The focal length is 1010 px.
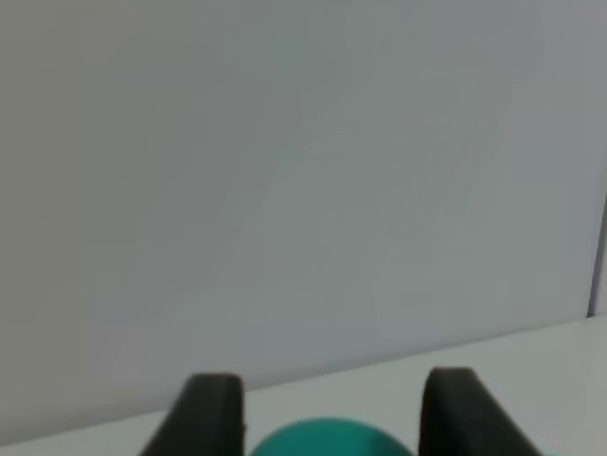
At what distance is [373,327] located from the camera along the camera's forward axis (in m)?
0.421

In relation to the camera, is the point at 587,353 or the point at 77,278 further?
the point at 587,353

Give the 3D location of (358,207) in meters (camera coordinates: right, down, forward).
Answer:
(0.022, -0.008, 0.396)

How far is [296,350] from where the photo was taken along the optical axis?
41.1cm

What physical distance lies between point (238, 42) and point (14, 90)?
7.7cm

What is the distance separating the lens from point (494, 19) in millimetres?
385

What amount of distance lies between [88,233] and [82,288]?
0.071ft

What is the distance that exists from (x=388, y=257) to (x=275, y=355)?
61 millimetres

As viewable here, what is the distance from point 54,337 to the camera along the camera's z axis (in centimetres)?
36.8

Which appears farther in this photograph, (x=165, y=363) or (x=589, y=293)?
(x=589, y=293)

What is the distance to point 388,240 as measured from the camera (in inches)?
16.07

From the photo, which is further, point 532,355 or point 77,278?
point 532,355

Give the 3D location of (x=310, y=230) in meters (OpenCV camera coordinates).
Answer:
(0.003, 0.001, 0.392)

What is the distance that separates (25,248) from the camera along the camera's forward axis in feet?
1.149

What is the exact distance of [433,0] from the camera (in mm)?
372

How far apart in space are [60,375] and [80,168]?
0.081m

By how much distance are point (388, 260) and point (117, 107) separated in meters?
0.132

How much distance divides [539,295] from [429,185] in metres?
0.084

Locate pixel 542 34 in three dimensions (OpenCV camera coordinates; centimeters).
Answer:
(9.4, -7.6, 39.6)

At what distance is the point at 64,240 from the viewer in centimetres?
35.4

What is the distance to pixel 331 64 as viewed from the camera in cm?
36.7
